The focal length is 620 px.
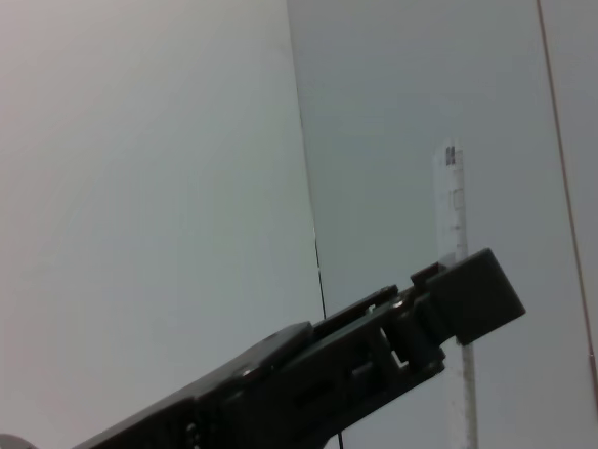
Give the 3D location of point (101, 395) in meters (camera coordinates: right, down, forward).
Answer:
(-0.209, 0.181, 0.667)

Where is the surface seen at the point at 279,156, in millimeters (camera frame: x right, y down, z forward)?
(-25, -86, 782)

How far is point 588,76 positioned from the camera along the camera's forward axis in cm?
43.3

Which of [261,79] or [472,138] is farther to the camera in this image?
[261,79]

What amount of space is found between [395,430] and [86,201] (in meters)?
0.416

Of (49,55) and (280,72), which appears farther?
(280,72)

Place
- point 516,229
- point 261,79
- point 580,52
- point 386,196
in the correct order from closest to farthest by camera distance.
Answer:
point 580,52 < point 516,229 < point 386,196 < point 261,79

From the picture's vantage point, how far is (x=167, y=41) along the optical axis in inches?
28.66

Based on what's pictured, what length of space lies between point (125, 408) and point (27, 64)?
379 millimetres

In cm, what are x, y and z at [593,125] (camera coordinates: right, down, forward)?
(20.5, -6.9, 43.2)

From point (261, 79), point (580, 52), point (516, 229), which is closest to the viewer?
point (580, 52)

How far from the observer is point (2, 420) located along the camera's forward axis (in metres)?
0.624

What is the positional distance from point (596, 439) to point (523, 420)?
0.069 metres

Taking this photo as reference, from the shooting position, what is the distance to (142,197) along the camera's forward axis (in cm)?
70.1

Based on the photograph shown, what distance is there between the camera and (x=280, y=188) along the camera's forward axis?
0.779m

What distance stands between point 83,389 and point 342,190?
356 millimetres

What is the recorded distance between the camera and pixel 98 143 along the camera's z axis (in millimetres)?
684

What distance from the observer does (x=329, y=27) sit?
0.726 meters

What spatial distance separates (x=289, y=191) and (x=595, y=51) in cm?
42.4

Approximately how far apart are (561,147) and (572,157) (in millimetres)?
12

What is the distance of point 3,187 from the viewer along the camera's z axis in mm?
640

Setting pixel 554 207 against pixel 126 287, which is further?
pixel 126 287

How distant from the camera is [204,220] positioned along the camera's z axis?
28.78 inches
